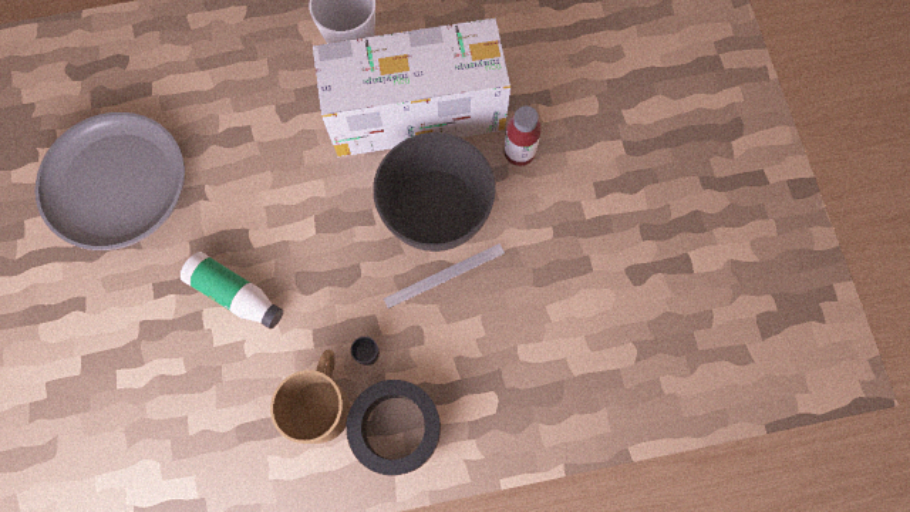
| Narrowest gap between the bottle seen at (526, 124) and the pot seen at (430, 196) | 45 millimetres |
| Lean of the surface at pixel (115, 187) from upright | 90° |
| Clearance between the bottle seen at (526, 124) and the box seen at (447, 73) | 16 millimetres |
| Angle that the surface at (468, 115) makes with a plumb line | 0° |
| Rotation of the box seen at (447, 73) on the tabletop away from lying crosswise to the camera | 10° |
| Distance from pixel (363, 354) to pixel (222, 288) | 197 millimetres |
